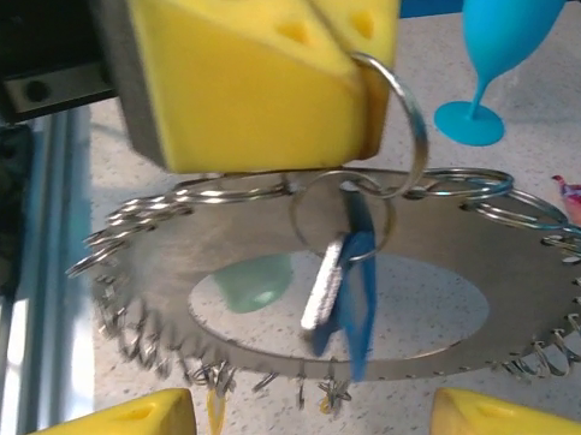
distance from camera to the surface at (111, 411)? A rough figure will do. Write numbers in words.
eight centimetres
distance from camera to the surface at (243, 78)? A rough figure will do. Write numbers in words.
seven centimetres
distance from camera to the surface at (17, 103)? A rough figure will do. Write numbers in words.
thirteen centimetres
